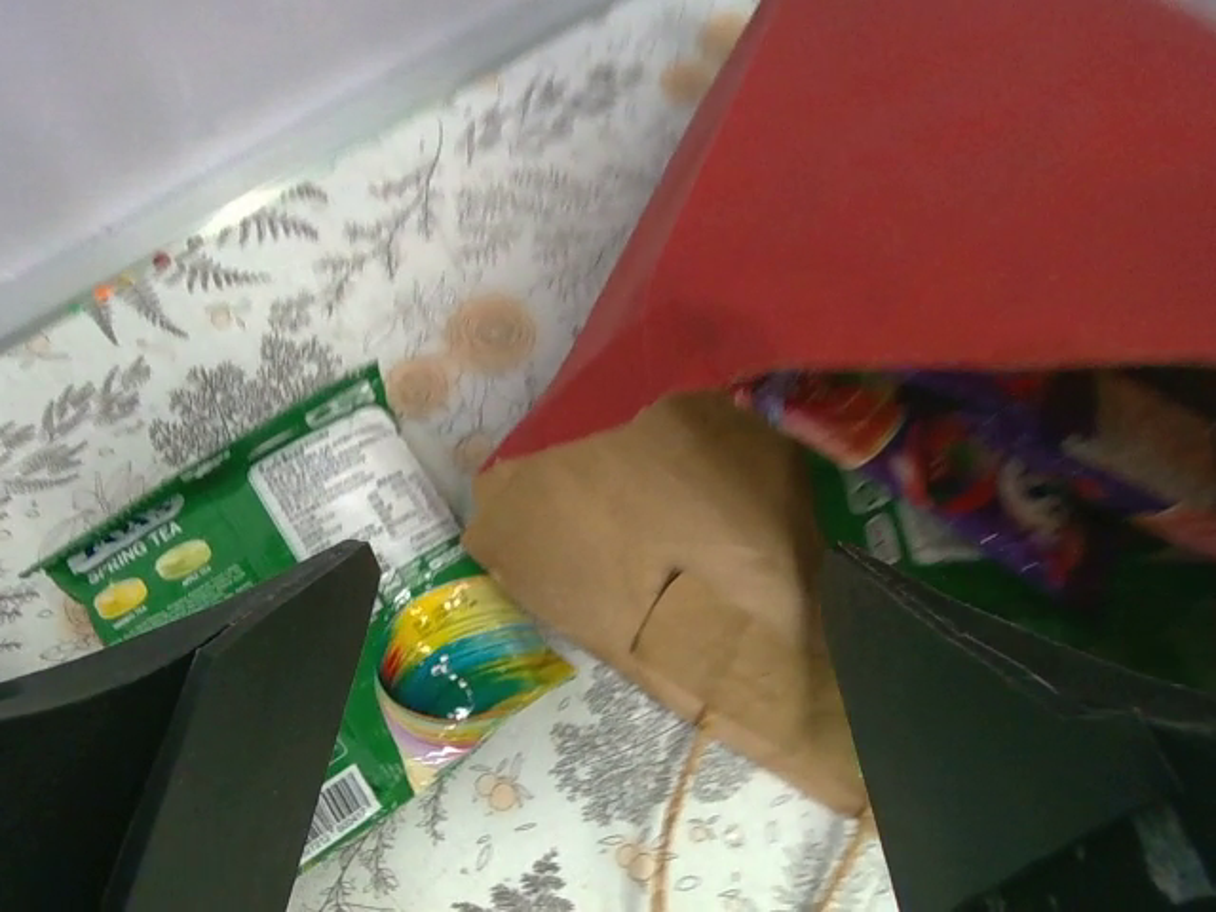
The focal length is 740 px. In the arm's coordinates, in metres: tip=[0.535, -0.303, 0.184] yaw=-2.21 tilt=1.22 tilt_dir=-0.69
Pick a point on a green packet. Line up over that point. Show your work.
Green packet: pixel (327, 474)
Spot straight below the gripper: (550, 643)
Error right in the picture ≈ -0.087 m
Error up in the picture ≈ 0.059 m
Picture right, in the arm's axes = (cos(yaw), sin(yaw)) = (cos(-2.21), sin(-2.21)) = (-0.597, -0.803)
Picture up, in the arm's axes = (-sin(yaw), cos(yaw)) = (0.803, -0.597)
Move = error right * picture right + error up * picture up = -0.087 * (-0.597, -0.803) + 0.059 * (0.803, -0.597) = (0.099, 0.035) m
Target = tip + move = (0.535, -0.303) + (0.099, 0.035) = (0.634, -0.268) m
Length of the move = sqrt(0.099^2 + 0.035^2) = 0.105 m
Lined up before the move (within 0.02 m)? 0.105 >= 0.02, so no
